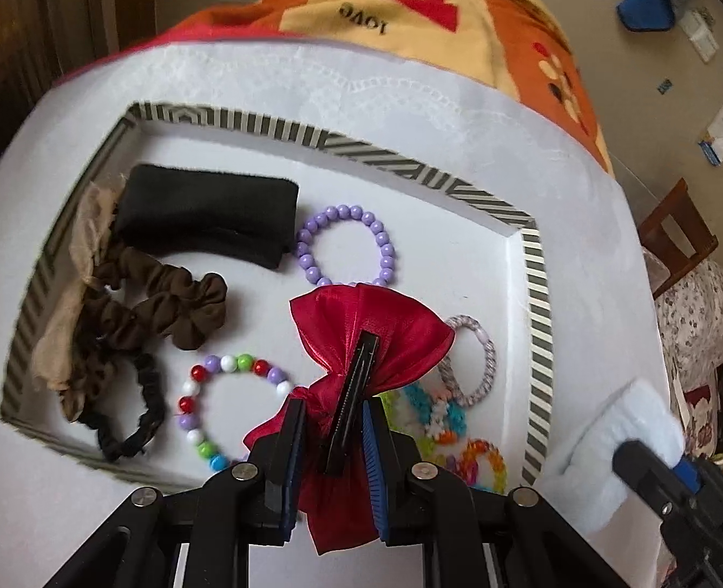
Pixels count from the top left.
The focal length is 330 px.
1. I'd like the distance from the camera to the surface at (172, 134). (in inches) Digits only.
8.0
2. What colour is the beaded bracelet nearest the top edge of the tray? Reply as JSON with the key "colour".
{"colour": "purple"}
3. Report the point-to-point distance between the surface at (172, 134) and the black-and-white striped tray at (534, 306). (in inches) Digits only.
12.1
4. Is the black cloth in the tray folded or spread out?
Folded
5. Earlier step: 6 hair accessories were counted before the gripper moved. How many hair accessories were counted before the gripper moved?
6 hair accessories
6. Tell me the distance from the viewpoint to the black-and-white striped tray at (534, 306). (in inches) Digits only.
9.3
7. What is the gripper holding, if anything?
The gripper is holding a hair bow with a black clip on it.
